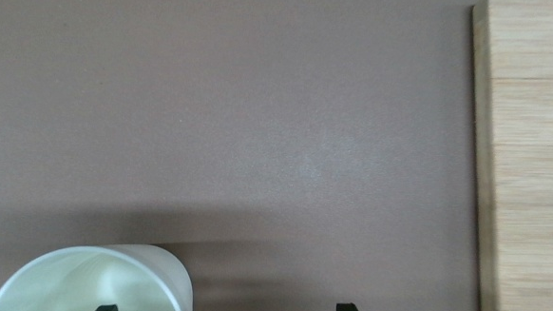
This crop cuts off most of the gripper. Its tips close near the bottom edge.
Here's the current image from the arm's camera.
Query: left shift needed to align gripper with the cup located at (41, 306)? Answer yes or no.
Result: Yes.
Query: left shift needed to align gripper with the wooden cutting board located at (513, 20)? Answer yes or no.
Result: No.
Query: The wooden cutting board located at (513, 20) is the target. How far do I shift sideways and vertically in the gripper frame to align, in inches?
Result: right by 6.4, up by 5.6
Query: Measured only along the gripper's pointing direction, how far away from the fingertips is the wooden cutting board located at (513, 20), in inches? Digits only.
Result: 2.4
